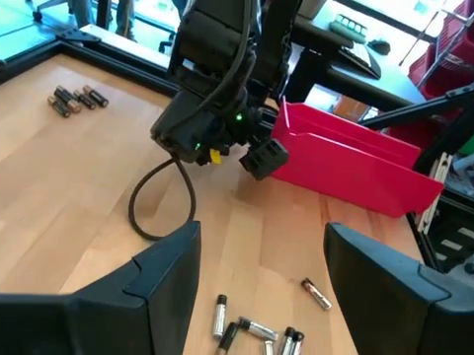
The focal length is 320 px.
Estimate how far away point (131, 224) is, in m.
0.365
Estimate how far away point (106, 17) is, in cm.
192.0
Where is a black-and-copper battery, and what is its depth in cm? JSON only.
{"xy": [89, 90], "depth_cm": 51.6}
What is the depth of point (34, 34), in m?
2.224
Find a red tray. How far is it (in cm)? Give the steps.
Position in the image: (351, 163)
Edge pixels: (273, 135), (441, 191)
Size in the image = sqrt((441 - 273)^2 + (191 - 135)^2) = 177 px
Actual size: about 28.8 cm
Depth = focal length * actual size / size in the image = 320 * 28.8 / 177 = 52.1 cm
